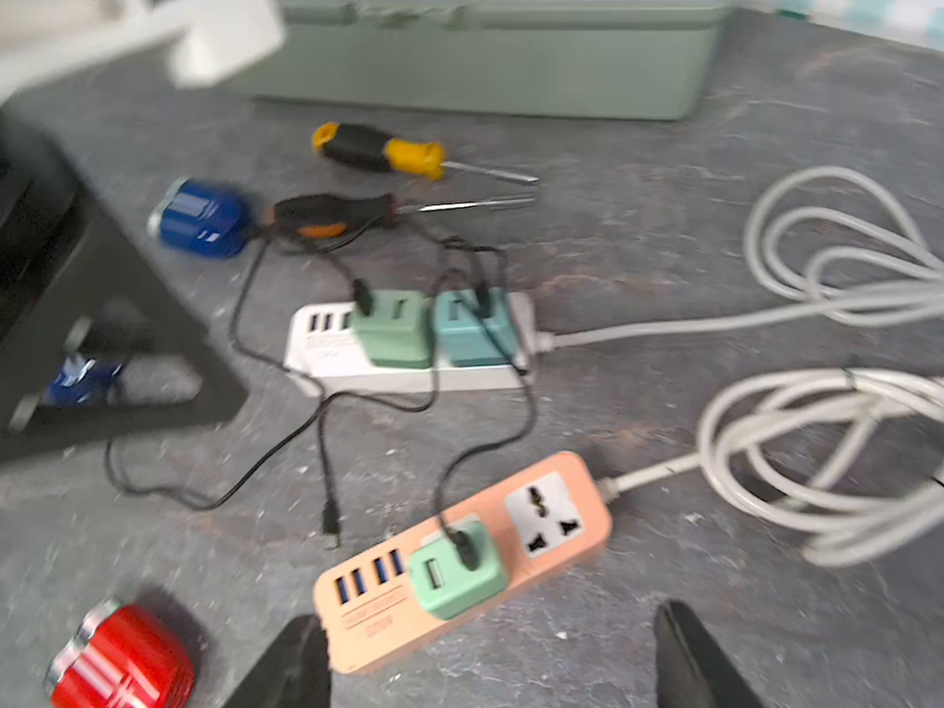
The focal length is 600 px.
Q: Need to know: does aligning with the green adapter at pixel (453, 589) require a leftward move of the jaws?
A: Yes
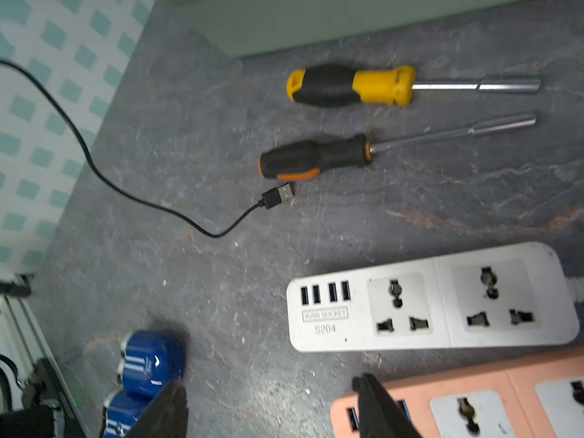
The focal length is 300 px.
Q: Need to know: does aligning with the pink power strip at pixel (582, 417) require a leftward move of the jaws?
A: No
